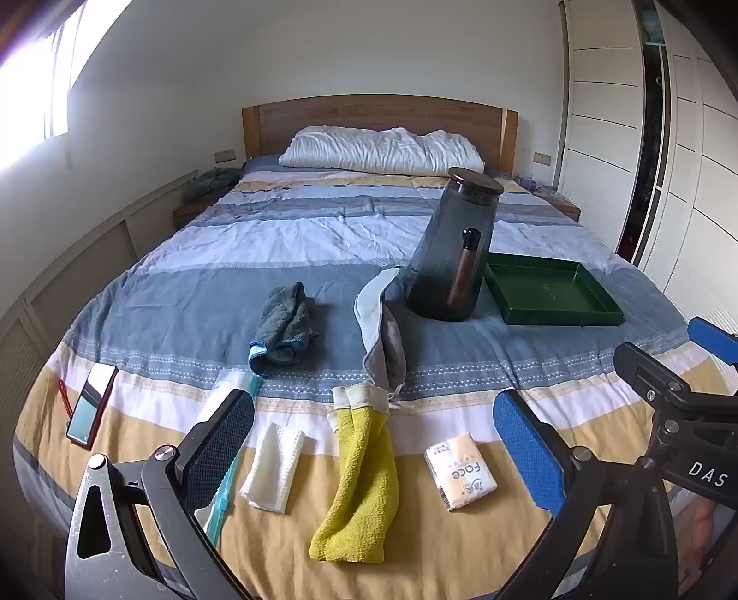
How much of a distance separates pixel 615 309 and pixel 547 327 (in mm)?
217

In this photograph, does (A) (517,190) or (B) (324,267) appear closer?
(B) (324,267)

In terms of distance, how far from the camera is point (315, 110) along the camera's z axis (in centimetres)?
144.4

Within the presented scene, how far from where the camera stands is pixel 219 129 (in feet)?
4.838

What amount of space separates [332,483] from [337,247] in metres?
0.534

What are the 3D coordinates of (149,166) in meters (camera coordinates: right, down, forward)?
(-1.306, -0.875, 1.132)

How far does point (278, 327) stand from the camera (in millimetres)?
364

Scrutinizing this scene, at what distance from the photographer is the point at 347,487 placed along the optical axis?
22.2 cm

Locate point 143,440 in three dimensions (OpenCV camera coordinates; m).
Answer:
(-0.293, 0.163, 0.255)

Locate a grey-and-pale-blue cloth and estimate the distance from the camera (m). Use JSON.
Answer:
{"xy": [381, 328], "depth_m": 0.373}

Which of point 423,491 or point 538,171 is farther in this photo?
point 538,171

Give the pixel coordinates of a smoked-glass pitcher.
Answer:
(455, 249)

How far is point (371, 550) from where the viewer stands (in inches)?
6.94

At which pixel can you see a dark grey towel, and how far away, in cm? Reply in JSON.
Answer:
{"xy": [284, 326], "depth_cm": 37.7}

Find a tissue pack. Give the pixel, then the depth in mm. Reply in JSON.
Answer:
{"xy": [461, 469], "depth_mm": 238}

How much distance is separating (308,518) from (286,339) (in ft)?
0.727

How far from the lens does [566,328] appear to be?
435mm

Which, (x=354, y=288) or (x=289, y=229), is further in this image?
(x=289, y=229)

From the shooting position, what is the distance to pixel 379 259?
0.619 metres

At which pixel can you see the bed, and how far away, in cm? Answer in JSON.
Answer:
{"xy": [323, 240], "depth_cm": 70.2}

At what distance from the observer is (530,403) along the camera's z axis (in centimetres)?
31.8

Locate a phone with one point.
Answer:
[90, 406]

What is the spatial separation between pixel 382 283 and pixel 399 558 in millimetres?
356
